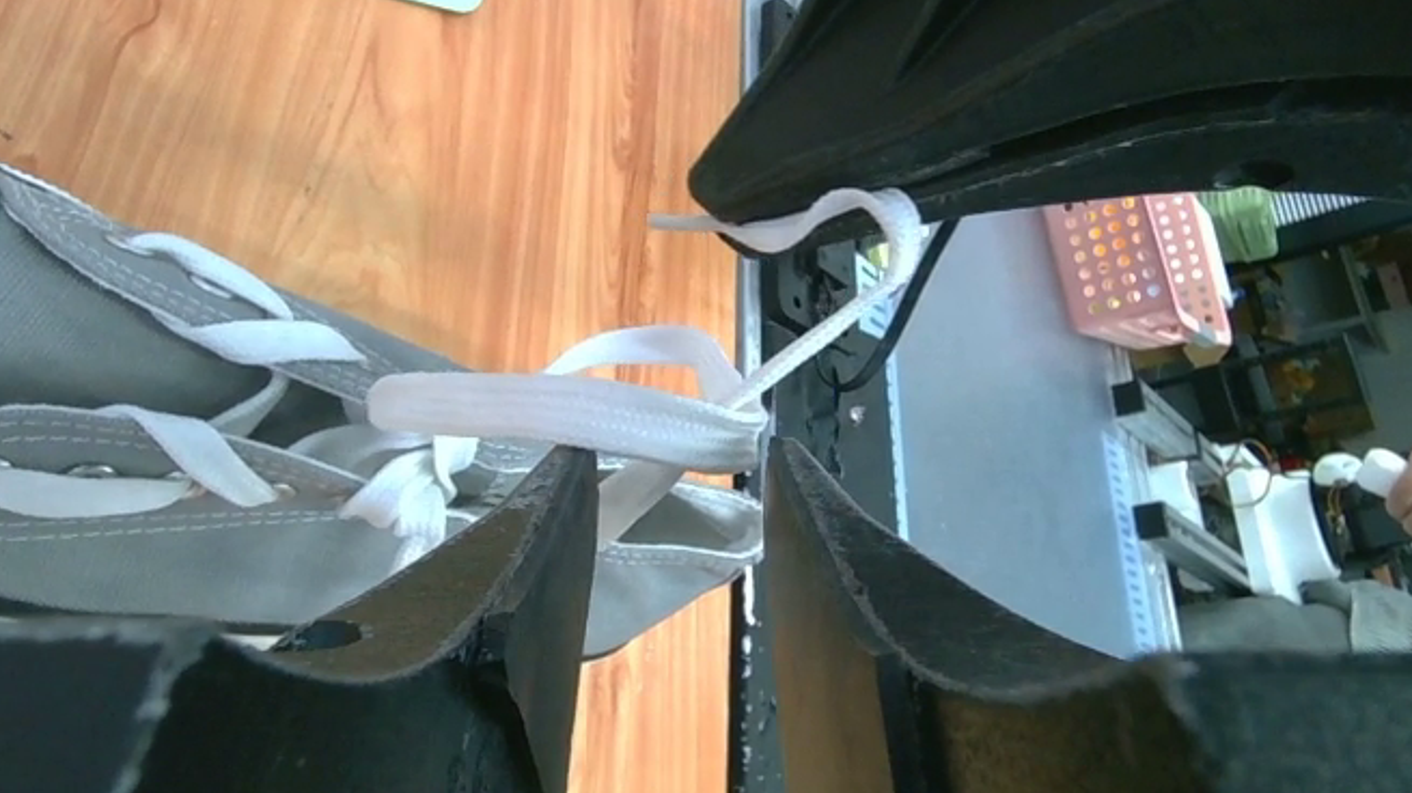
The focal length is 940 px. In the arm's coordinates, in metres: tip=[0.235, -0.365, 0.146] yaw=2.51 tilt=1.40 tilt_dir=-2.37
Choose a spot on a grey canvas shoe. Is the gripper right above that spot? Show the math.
Grey canvas shoe: pixel (65, 432)
Spot straight below the gripper: (650, 460)
Gap right in the image ≈ -0.068 m
Gap up in the image ≈ 0.006 m
Image right, in the arm's axes = (cos(yaw), sin(yaw)) = (cos(2.51), sin(2.51)) = (-0.807, 0.590)
Image up, in the arm's axes = (-sin(yaw), cos(yaw)) = (-0.590, -0.807)
Move = gap right * image right + gap up * image up = -0.068 * (-0.807, 0.590) + 0.006 * (-0.590, -0.807) = (0.051, -0.045) m
Target = tip + move = (0.235, -0.365) + (0.051, -0.045) = (0.286, -0.410) m
Distance to move = sqrt(0.051^2 + (-0.045)^2) = 0.068 m
Lined up (within 0.02 m)? 0.068 >= 0.02, so no
